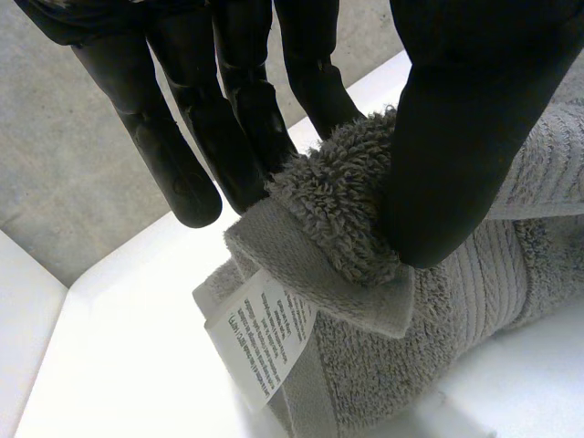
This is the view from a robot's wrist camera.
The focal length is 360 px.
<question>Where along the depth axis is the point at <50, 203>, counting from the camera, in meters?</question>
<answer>That's 0.580 meters.</answer>
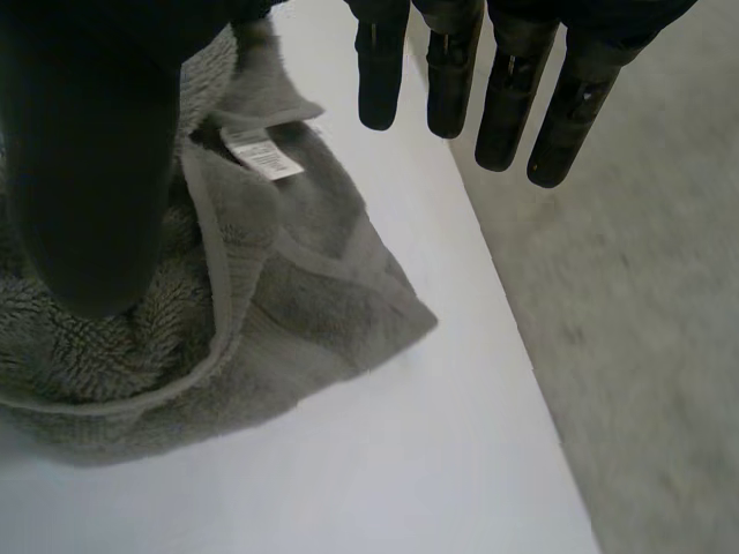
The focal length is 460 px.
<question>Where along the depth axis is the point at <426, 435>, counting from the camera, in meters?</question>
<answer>That's 0.467 meters.</answer>
